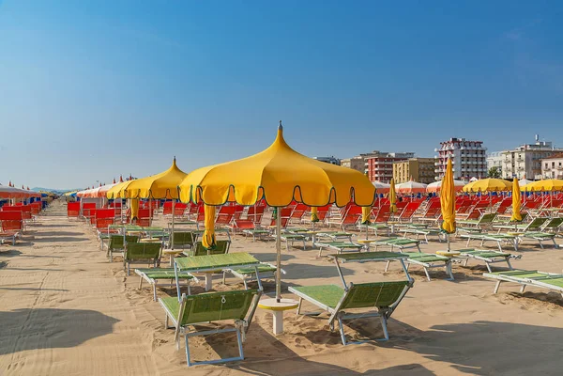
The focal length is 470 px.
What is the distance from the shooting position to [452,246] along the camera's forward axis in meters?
12.8

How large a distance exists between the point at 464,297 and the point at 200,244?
4430mm

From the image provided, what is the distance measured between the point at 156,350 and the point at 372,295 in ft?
7.28

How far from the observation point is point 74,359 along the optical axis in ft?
14.1

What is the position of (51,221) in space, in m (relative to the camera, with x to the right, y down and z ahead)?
(-11.67, 1.69, 23.83)

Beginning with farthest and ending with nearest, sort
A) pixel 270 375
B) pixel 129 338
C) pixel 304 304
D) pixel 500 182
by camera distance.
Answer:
pixel 500 182 → pixel 304 304 → pixel 129 338 → pixel 270 375

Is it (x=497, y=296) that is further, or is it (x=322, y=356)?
(x=497, y=296)

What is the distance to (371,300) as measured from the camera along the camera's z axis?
16.0ft

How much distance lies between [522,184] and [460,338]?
2198 centimetres

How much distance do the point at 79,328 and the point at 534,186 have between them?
1986cm

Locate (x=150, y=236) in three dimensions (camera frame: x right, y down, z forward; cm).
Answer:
(-321, 119, 1153)

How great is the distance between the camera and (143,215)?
572 inches

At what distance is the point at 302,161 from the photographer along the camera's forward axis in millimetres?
4918

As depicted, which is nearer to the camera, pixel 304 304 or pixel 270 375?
pixel 270 375

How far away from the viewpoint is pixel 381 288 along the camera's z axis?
480 centimetres

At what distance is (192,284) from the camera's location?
312 inches

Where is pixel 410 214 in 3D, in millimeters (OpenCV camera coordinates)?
(4729, 980, 17234)

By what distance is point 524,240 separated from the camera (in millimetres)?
14234

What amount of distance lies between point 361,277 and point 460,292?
5.78 ft

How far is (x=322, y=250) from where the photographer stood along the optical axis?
12094 mm

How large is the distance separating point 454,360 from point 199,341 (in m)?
2.50

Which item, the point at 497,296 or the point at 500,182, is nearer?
the point at 497,296

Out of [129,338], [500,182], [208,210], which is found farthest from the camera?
[500,182]
